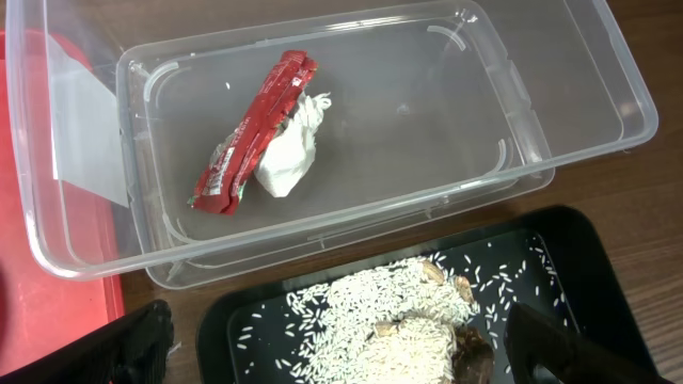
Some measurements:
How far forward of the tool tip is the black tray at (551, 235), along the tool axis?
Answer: ~6.1 in.
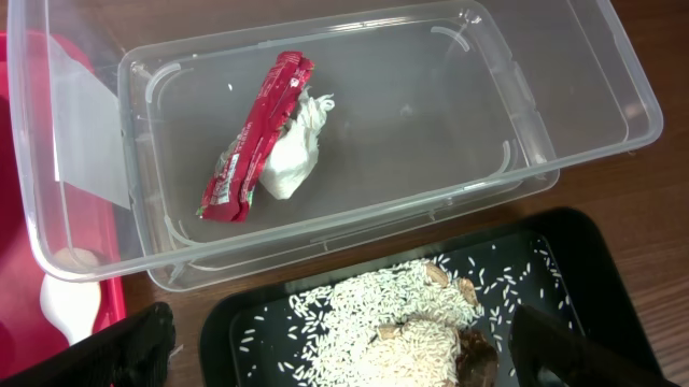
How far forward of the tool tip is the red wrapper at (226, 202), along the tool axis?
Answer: ~4.6 in.
